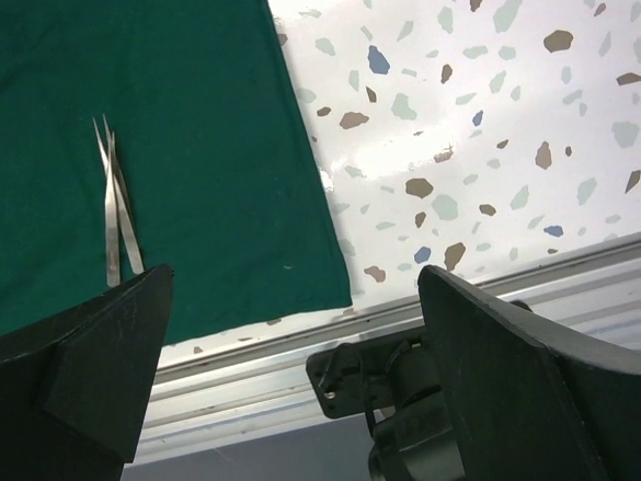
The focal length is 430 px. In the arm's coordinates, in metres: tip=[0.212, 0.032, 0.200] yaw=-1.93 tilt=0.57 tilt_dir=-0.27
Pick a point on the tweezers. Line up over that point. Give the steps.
Tweezers: pixel (118, 218)
Going straight down, the gripper lands at: (312, 173)
Error right in the image ≈ -0.155 m
Error up in the image ≈ -0.038 m
Image right, in the arm's axes = (cos(yaw), sin(yaw)) = (cos(-1.93), sin(-1.93)) = (-0.352, -0.936)
Image up, in the arm's axes = (-sin(yaw), cos(yaw)) = (0.936, -0.352)
Move = error right · image right + error up · image up = -0.155 · (-0.352, -0.936) + (-0.038) · (0.936, -0.352) = (0.019, 0.158) m
New position = tip + move = (0.212, 0.032) + (0.019, 0.158) = (0.231, 0.190) m
Length of the move = √(0.019² + 0.158²) = 0.159 m
Already lined up (within 0.02 m)? 0.159 ≥ 0.02, so no
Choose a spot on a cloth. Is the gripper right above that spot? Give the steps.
Cloth: pixel (160, 43)
Going straight down, the gripper lands at: (312, 173)
Error right in the image ≈ -0.108 m
Error up in the image ≈ 0.093 m
Image right, in the arm's axes = (cos(yaw), sin(yaw)) = (cos(-1.93), sin(-1.93)) = (-0.352, -0.936)
Image up, in the arm's axes = (-sin(yaw), cos(yaw)) = (0.936, -0.352)
Move = error right · image right + error up · image up = -0.108 · (-0.352, -0.936) + 0.093 · (0.936, -0.352) = (0.125, 0.068) m
New position = tip + move = (0.212, 0.032) + (0.125, 0.068) = (0.337, 0.100) m
Length of the move = √(0.125² + 0.068²) = 0.142 m
Lined up (within 0.02 m)? 0.142 ≥ 0.02, so no
